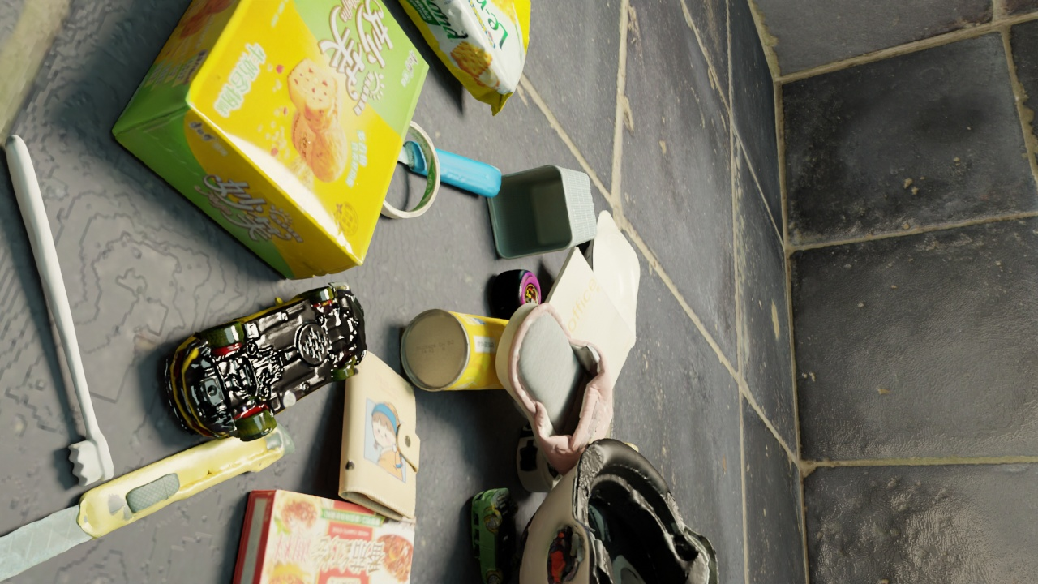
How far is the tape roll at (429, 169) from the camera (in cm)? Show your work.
Endpoints: (419, 124), (386, 218)
Real size ~ 8.5 cm
Apparent size = sqrt((419 - 386)**2 + (218 - 124)**2) = 100 px
Focal length ~ 740 px
Distance from the camera = focal length * real size / apparent size = 740 * 8.5 / 100 = 62.9 cm
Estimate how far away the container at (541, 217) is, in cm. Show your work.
Endpoints: (489, 219), (593, 200)
Real size ~ 11.8 cm
Apparent size = sqrt((593 - 489)**2 + (219 - 200)**2) = 106 px
Distance from the camera = focal length * real size / apparent size = 740 * 11.8 / 106 = 82.4 cm
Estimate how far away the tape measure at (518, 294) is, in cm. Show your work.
Endpoints: (490, 294), (542, 294)
Real size ~ 5.6 cm
Apparent size = 542 - 490 = 52 px
Distance from the camera = focal length * real size / apparent size = 740 * 5.6 / 52 = 79.7 cm
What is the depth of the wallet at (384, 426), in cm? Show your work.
Endpoints: (385, 362), (375, 512)
Real size ~ 11.4 cm
Apparent size = sqrt((385 - 375)**2 + (512 - 362)**2) = 150 px
Distance from the camera = focal length * real size / apparent size = 740 * 11.4 / 150 = 56.2 cm
